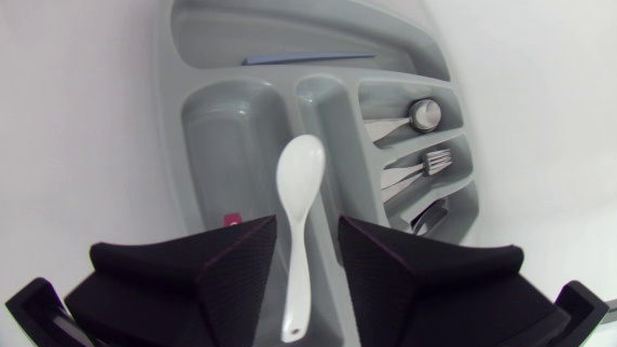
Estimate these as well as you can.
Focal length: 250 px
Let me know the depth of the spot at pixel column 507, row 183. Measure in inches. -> 19.1 in.
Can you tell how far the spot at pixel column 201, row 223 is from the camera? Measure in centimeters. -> 10.7 cm.
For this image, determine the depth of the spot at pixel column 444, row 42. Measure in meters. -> 0.505 m.
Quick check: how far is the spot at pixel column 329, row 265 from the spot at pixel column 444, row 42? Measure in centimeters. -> 64.0 cm.
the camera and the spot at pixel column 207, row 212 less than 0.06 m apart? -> No.
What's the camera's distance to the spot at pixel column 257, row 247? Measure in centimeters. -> 7.5 cm.
